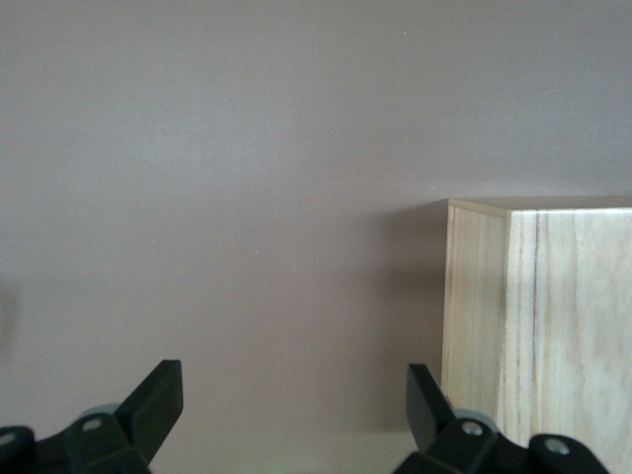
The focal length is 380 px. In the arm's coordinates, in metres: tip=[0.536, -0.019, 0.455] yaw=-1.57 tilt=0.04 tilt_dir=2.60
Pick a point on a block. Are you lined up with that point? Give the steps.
Block: pixel (538, 321)
Where the gripper would land: (319, 244)
Offset right in the picture ≈ 0.246 m
Offset up in the picture ≈ -0.062 m
Picture right, in the arm's axes = (cos(yaw), sin(yaw)) = (cos(-1.57), sin(-1.57)) = (0.001, -1.000)
Picture up, in the arm's axes = (-sin(yaw), cos(yaw)) = (1.000, 0.001)
Move = offset right × picture right + offset up × picture up = 0.246 × (0.001, -1.000) + (-0.062) × (1.000, 0.001) = (-0.062, -0.246) m
New position = tip + move = (0.536, -0.019) + (-0.062, -0.246) = (0.474, -0.265) m
Distance to move = √((-0.062)² + (-0.246)²) = 0.254 m
Lined up (within 0.02 m)? 0.254 ≥ 0.02, so no
